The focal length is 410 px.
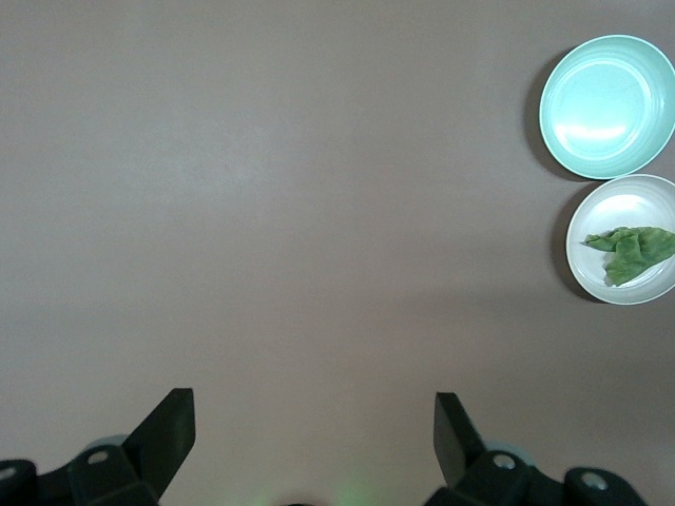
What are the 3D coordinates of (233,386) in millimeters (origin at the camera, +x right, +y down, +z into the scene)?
(-180, 216, 683)

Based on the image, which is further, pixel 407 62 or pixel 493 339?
pixel 493 339

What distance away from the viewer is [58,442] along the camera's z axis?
2.316 feet

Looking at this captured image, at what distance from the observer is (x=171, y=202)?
2.099 feet

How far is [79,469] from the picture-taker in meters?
0.100

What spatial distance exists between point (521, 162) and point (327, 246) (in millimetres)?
323

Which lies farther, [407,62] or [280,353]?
[280,353]

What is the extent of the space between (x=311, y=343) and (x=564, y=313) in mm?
411

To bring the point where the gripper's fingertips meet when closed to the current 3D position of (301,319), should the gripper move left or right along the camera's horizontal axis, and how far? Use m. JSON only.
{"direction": "left", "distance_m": 0.054}

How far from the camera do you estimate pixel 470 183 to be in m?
0.625

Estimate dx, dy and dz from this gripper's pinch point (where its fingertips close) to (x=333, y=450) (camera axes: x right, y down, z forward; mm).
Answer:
(-2, 268, 532)

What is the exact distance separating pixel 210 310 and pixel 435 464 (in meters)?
0.461

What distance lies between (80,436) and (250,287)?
1.336 ft

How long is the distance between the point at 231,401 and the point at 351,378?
207 mm

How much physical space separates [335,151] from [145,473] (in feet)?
1.826

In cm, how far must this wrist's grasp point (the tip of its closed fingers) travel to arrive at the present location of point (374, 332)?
50.8

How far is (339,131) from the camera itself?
0.617 metres

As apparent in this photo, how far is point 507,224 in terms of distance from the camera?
63.4cm

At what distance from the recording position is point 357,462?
698mm

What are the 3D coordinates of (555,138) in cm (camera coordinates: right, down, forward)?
(31.9, -17.7, 60.4)

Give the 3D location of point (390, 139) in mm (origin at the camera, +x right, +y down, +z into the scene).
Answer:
(75, -178, 618)

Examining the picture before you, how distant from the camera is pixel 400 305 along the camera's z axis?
65.6cm

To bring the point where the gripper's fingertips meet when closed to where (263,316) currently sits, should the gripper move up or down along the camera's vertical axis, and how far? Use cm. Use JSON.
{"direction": "down", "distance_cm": 3.4}

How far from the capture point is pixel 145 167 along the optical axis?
2.074 feet
